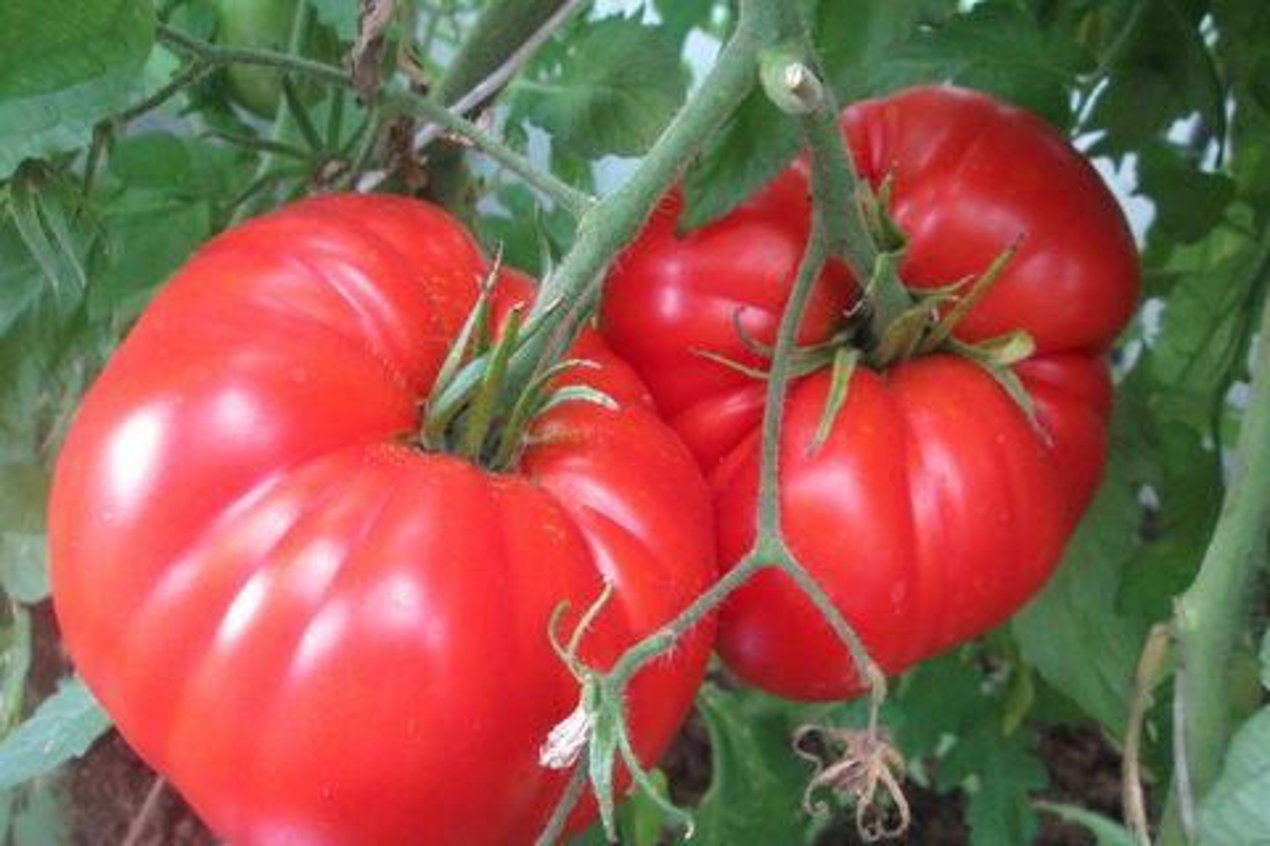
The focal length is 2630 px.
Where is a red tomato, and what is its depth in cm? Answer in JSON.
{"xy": [911, 426], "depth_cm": 43.4}
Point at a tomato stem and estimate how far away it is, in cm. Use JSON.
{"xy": [387, 109], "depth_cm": 44.5}
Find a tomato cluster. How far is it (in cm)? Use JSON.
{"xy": [456, 572], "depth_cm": 37.3}
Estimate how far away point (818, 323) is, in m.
0.441
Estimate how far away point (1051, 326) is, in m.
0.455
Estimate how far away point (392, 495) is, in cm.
37.8
